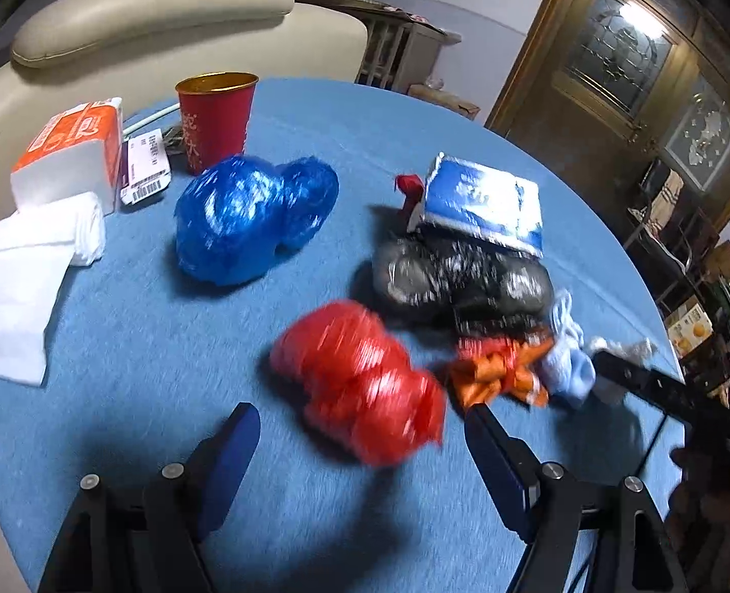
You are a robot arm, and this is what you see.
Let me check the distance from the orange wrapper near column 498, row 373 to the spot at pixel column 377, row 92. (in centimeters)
58.7 cm.
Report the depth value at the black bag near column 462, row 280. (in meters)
0.164 m.
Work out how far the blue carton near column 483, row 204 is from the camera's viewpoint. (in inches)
7.3 in.
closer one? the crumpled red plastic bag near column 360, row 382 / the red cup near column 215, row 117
The crumpled red plastic bag.
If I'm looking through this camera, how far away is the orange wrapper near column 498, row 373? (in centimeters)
14.8 cm.
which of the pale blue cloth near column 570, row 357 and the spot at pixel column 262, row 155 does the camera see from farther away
The spot at pixel column 262, row 155.
